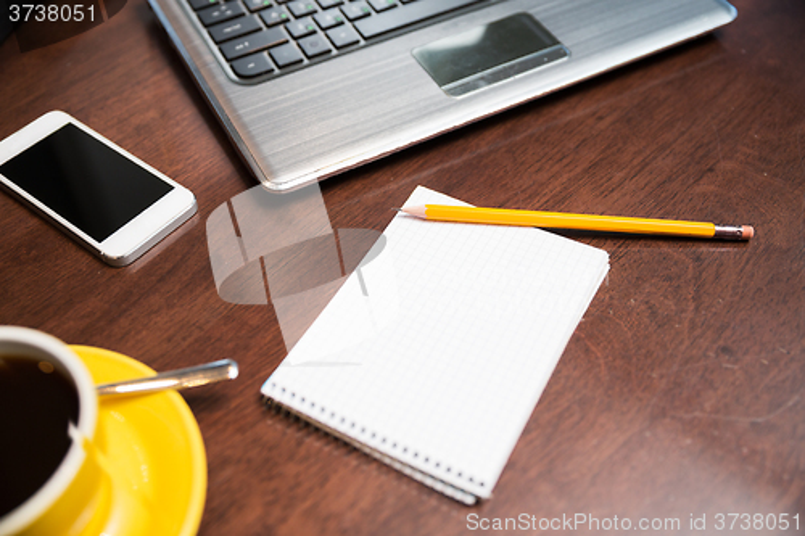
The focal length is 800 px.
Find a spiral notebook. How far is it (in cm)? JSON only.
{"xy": [441, 345], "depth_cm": 39.2}
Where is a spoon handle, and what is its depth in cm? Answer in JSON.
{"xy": [174, 379], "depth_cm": 35.0}
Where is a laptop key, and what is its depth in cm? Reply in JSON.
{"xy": [253, 42], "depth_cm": 50.1}
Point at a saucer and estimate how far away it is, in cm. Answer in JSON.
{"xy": [152, 445], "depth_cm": 34.6}
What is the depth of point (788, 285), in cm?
42.6
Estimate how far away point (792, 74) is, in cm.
53.6
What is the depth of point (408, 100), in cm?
48.4
